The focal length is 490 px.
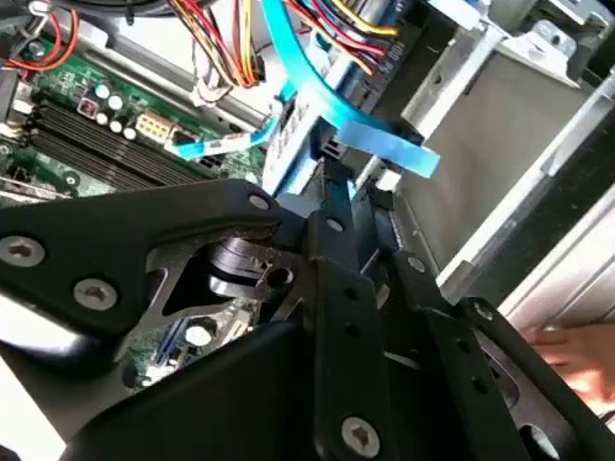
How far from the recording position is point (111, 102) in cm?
31.9

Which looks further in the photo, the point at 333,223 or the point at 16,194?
the point at 16,194

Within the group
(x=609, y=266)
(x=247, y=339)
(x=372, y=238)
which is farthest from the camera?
(x=609, y=266)

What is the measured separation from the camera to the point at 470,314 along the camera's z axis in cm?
11.6

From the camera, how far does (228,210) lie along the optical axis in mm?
103

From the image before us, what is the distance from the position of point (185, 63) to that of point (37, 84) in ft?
0.309

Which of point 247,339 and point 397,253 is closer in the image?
point 247,339

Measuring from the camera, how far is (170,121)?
0.323 m

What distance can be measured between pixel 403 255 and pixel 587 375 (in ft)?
1.239

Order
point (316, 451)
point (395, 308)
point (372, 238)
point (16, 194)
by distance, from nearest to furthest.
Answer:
1. point (316, 451)
2. point (395, 308)
3. point (372, 238)
4. point (16, 194)

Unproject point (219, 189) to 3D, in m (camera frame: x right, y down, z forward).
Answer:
(-0.019, -0.009, 0.109)

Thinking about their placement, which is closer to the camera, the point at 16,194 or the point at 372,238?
the point at 372,238

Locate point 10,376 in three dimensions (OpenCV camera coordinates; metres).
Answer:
(-0.039, 0.019, 0.065)

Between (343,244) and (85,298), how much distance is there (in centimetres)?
6.3

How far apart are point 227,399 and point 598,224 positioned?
39.5 centimetres

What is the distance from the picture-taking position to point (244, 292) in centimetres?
11.1

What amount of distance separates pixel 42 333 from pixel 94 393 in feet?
0.036

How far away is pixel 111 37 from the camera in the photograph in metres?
0.302

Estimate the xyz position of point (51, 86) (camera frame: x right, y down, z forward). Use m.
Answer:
(-0.163, -0.091, 0.313)

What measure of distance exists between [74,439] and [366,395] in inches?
1.53

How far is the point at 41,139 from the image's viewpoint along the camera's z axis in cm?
32.6

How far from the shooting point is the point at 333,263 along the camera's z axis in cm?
10.0

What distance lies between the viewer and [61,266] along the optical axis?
70 mm
